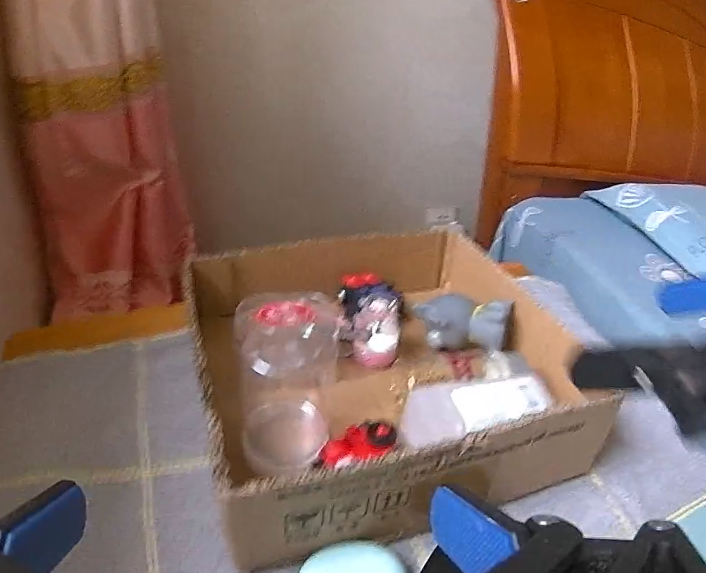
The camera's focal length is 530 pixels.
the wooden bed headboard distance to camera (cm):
110
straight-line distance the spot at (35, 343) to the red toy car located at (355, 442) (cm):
31
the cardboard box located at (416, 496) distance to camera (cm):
27
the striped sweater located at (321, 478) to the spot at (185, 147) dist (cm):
no striped sweater visible
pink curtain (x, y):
(101, 129)
